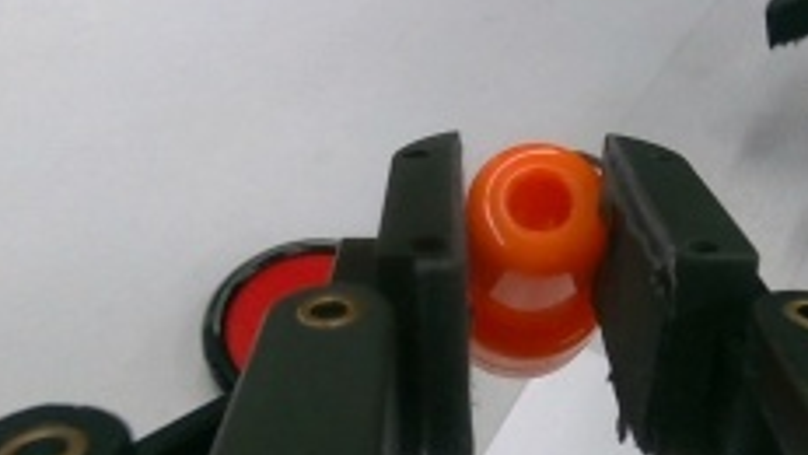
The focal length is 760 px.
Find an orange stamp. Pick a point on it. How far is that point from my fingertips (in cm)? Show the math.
Where the fingertips would meet: at (512, 240), depth ≈ 10.8 cm
Orange stamp: at (536, 257), depth ≈ 10.0 cm
Ahead = object depth - fingertip depth = 10.0 - 10.8 = -0.8 cm
Right of the fingertips ≈ 0.3 cm
Down from the fingertips ≈ 0.3 cm
Straight-line distance = sqrt(ahead^2 + right^2 + down^2) = sqrt((-0.8)^2 + 0.3^2 + 0.3^2) = 0.9 cm
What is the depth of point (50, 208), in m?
0.26
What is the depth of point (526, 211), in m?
0.10
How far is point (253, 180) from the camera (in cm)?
28.1
